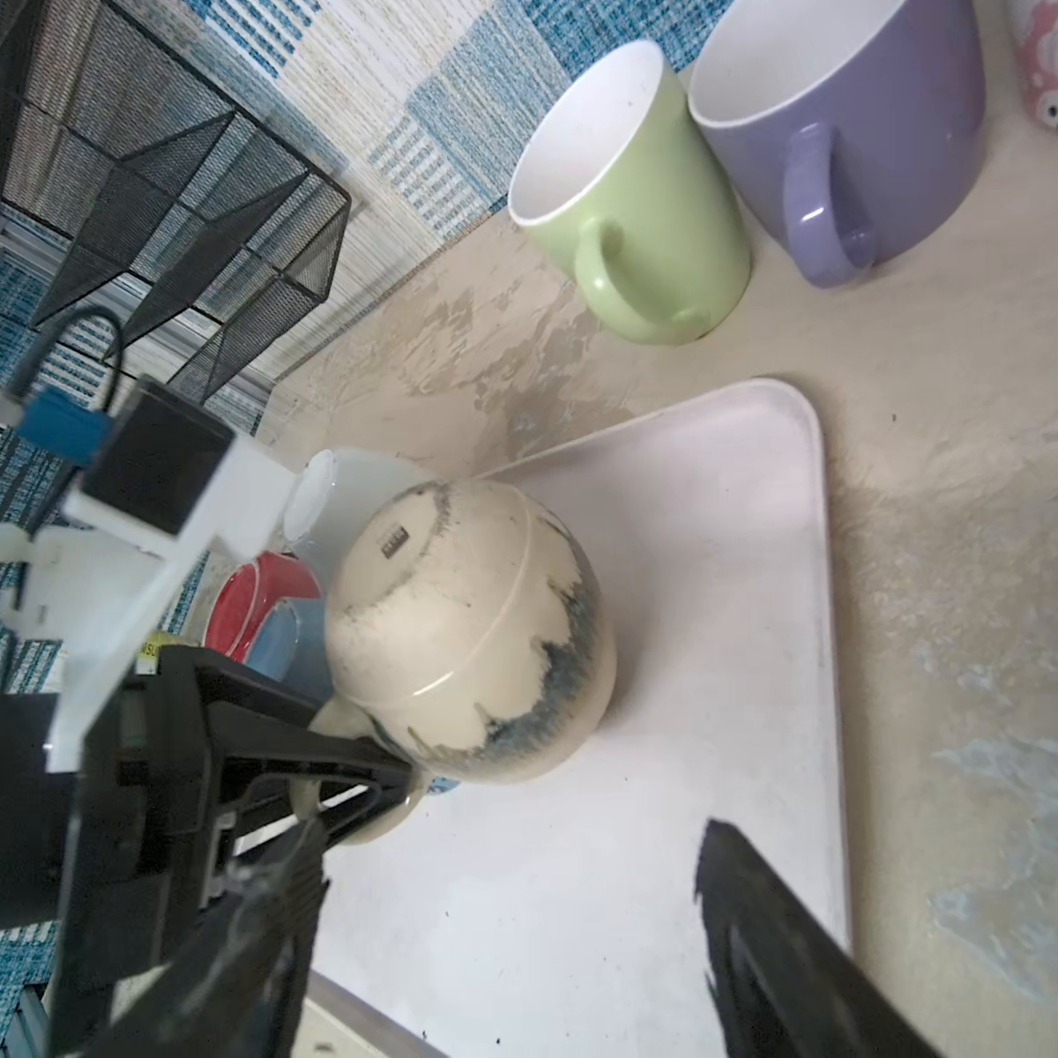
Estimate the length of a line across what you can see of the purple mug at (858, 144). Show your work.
True span ≈ 10.0 cm
Edges: (709, 144), (984, 144)
Span in pixels = 984 − 709 = 275 px
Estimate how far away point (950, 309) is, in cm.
22.0
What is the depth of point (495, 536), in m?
0.196
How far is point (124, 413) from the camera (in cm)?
15.2
